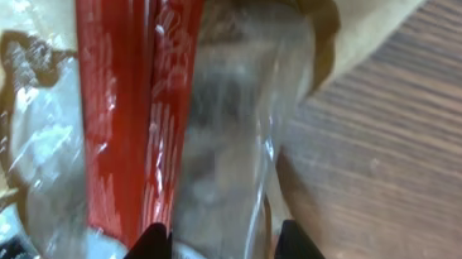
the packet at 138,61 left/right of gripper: Left.
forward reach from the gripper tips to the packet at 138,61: 2 centimeters.
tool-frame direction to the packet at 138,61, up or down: Up.
